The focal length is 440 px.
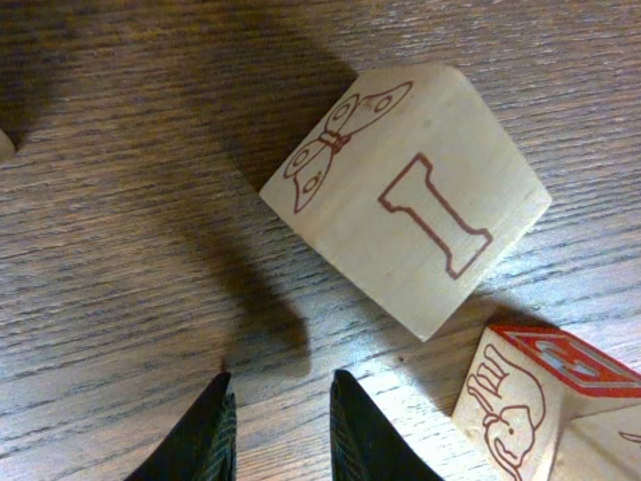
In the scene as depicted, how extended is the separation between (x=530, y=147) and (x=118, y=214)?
0.09 m

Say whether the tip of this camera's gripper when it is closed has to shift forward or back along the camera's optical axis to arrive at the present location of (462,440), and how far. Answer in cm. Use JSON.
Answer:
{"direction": "forward", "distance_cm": 3.6}

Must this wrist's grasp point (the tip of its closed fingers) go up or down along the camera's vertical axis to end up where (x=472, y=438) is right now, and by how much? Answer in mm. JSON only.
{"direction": "down", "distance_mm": 19}

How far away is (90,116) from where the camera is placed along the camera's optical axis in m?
0.07

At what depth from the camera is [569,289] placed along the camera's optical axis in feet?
0.41

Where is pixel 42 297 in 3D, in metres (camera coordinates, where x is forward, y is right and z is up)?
(0.077, -0.052, -0.011)

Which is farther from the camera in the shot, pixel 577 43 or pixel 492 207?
pixel 577 43

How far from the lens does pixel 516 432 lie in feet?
0.34

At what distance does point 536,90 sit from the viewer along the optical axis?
0.10 meters

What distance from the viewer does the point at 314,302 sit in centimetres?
9.8

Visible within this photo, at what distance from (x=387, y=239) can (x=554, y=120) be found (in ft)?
0.22

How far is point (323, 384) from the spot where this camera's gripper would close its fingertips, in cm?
1.4

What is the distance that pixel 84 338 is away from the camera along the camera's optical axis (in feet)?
0.27

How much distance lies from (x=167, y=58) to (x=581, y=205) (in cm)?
10.5

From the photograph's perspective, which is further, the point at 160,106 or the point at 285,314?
the point at 285,314

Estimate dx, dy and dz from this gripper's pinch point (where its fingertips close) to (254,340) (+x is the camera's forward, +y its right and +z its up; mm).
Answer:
(0, -6, 12)

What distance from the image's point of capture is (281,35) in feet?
0.25

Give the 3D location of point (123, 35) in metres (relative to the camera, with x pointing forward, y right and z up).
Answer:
(0.069, -0.032, 0.034)

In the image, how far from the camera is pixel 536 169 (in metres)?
0.11

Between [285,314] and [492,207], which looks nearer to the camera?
[492,207]

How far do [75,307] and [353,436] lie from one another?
5.6cm

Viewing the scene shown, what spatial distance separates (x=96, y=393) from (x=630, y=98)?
140 millimetres

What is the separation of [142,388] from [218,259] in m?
0.03

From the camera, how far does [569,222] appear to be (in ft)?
0.38

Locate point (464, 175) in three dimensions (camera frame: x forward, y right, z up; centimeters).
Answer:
(6.3, 2.0, 0.9)
